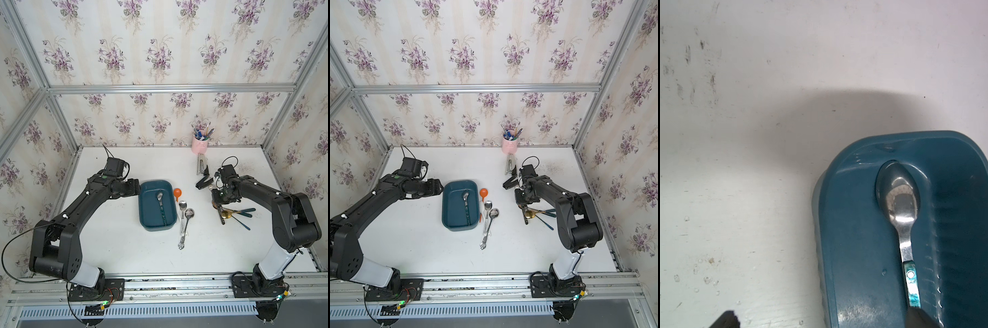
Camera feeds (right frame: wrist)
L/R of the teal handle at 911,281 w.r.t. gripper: right
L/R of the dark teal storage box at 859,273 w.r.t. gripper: right
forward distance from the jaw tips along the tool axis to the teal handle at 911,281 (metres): 0.109
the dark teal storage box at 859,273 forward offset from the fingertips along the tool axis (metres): 0.108
